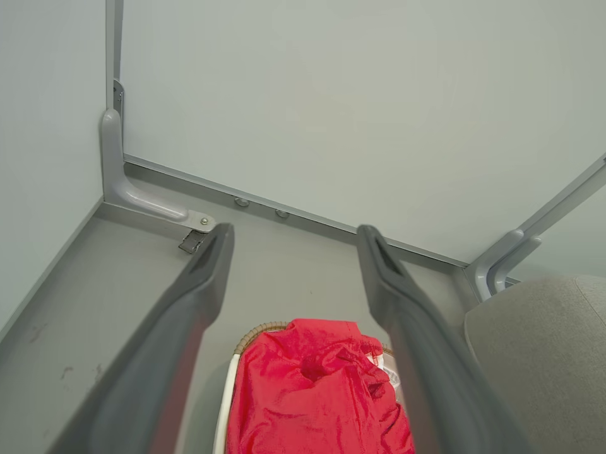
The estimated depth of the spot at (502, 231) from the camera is 31.5 in.
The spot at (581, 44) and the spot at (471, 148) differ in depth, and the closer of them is the spot at (581, 44).
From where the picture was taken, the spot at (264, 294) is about 25.4 in away.
